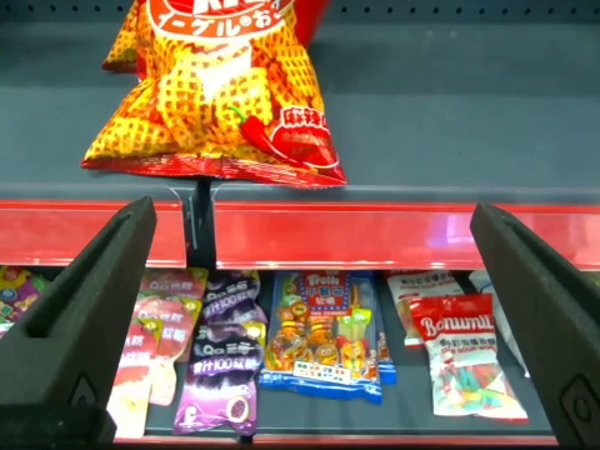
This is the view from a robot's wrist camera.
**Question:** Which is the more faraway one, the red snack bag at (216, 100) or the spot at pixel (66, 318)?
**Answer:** the red snack bag at (216, 100)

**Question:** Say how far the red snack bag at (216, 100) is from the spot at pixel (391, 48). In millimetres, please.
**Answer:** roughly 265 millimetres

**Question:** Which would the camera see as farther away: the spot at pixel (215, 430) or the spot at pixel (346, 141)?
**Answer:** the spot at pixel (215, 430)

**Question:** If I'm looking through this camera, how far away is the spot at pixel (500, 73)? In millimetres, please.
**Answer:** roughly 370 millimetres

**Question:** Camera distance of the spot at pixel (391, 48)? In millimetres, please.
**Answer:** roughly 404 millimetres

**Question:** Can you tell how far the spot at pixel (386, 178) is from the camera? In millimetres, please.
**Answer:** roughly 243 millimetres

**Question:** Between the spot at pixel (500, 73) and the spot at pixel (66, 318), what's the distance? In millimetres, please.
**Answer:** roughly 398 millimetres

